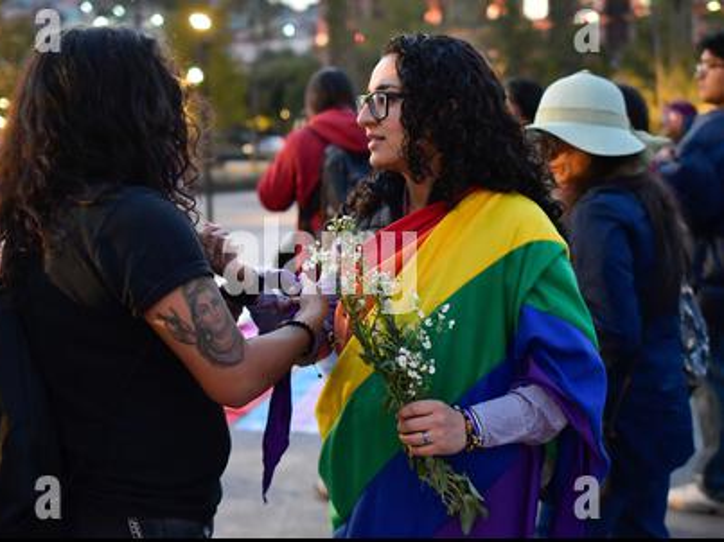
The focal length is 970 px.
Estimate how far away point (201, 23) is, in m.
13.20
